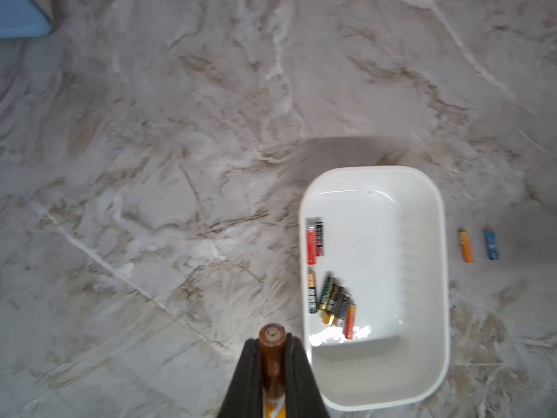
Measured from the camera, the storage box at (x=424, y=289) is 29.9 cm away.
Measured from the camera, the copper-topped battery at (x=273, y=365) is 8.9 cm away.
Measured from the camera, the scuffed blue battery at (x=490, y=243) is 35.2 cm away.
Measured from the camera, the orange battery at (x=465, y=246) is 34.4 cm away.
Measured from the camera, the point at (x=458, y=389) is 33.6 cm away.
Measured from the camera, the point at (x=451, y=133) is 35.4 cm away.
